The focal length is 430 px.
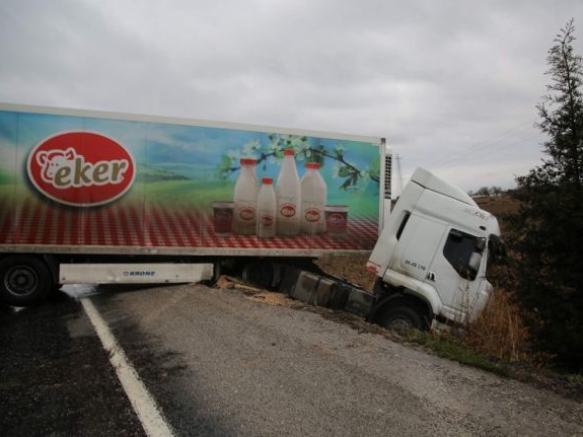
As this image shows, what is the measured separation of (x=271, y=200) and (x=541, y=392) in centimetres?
550

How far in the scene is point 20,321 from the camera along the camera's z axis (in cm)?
664

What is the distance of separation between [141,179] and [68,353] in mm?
3598

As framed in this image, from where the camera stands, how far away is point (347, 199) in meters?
8.51

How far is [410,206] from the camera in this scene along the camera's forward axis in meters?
7.29

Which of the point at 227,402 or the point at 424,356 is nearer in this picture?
the point at 227,402

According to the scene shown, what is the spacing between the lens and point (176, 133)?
787 cm

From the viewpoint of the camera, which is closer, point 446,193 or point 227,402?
point 227,402

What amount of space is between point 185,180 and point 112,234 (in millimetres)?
1567

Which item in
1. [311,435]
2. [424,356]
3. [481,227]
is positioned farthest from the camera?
[481,227]

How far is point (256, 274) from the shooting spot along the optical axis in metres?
8.69

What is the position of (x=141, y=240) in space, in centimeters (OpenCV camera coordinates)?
(-267, 40, 779)

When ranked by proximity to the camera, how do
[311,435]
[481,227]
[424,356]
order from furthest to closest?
1. [481,227]
2. [424,356]
3. [311,435]

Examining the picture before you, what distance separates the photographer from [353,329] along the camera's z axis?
561cm

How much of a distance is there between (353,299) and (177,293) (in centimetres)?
310

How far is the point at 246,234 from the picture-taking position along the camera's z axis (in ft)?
26.6

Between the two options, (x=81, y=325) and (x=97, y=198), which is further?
(x=97, y=198)

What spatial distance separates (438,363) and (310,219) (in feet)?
14.4

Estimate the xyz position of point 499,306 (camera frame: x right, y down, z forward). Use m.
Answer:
(3.34, 1.42, 6.70)

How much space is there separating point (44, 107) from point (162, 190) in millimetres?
2295

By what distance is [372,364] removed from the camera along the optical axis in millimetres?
4222

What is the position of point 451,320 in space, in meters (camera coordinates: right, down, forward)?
(2.62, 1.67, 6.87)

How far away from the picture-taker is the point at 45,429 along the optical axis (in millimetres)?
3125
